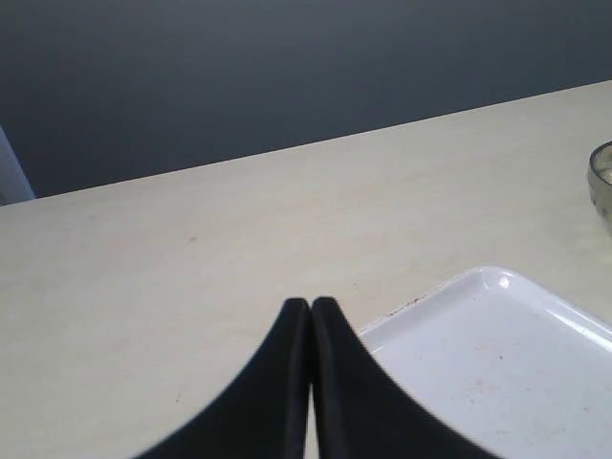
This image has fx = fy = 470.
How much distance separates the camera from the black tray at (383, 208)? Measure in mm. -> Not in view
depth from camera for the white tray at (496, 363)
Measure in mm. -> About 330 millimetres
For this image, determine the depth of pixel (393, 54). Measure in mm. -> About 900 millimetres
